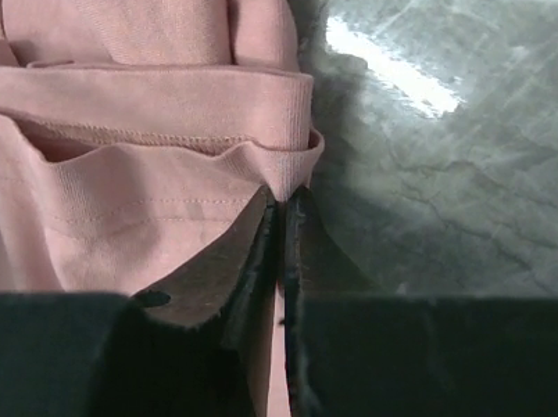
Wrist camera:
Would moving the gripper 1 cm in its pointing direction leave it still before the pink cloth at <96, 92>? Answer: Yes.
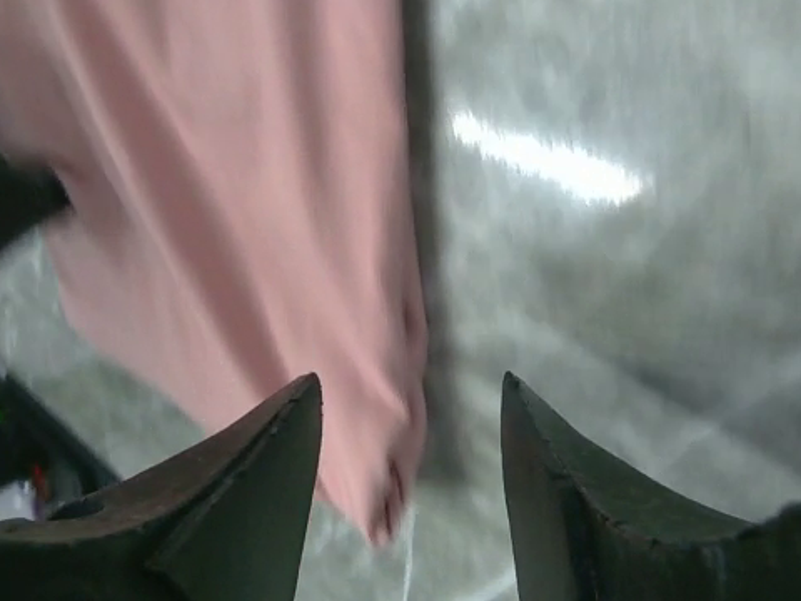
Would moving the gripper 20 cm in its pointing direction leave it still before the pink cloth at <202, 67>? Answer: No.
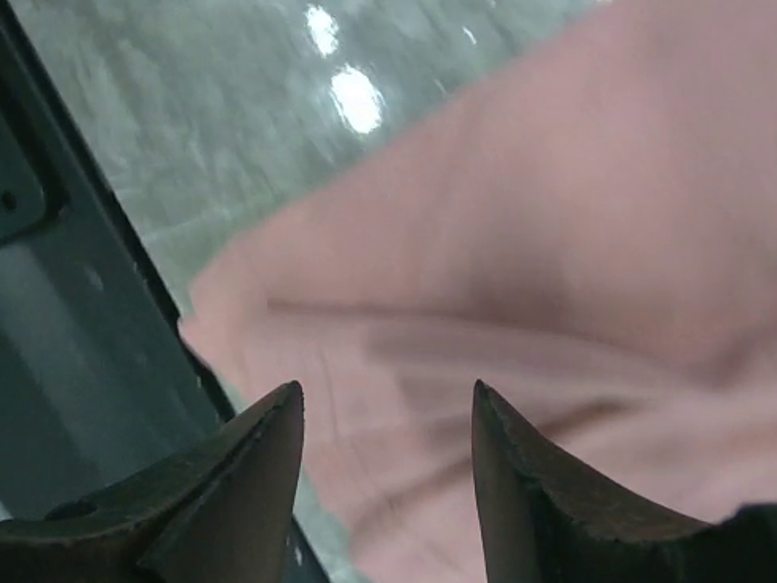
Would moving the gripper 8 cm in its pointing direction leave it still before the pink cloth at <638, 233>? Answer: No.
